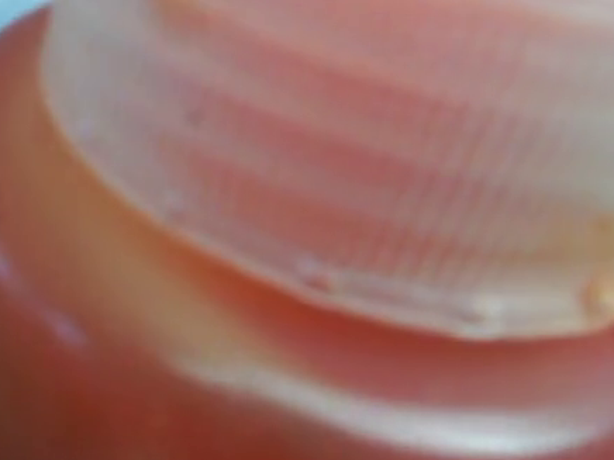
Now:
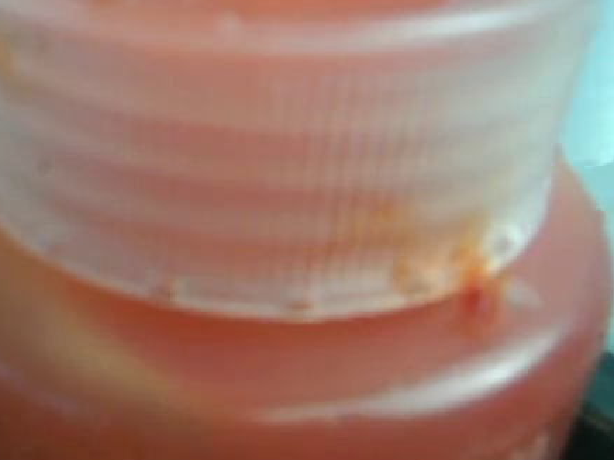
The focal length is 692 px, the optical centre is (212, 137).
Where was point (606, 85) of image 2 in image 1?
out of view
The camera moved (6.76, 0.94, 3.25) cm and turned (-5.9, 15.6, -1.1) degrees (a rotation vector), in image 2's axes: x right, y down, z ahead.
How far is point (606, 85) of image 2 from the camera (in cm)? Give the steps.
Same point in image 1: out of view, so can't triangulate
Estimated depth ≈ 38.8 cm
